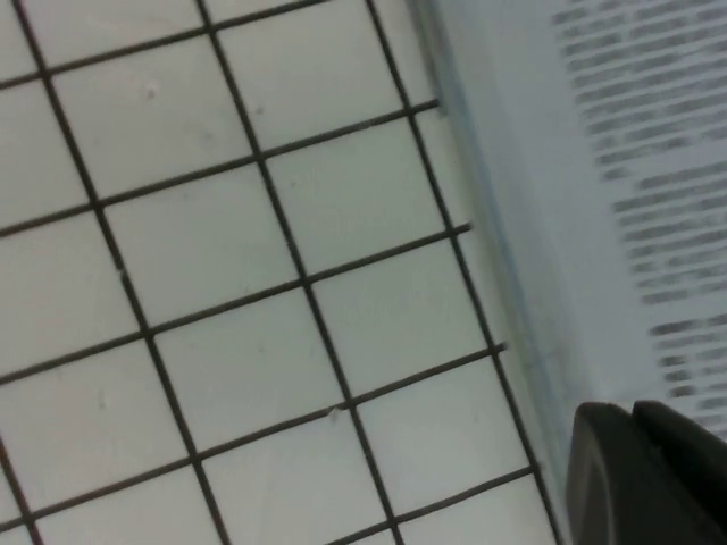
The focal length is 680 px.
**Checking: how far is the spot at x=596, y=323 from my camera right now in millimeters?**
243 mm

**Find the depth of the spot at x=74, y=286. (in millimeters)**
219 mm

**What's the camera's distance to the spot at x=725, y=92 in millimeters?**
253 mm

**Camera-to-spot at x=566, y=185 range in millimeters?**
243 mm

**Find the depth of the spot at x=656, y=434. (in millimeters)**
97 mm

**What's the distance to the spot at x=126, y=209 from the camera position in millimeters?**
222 mm

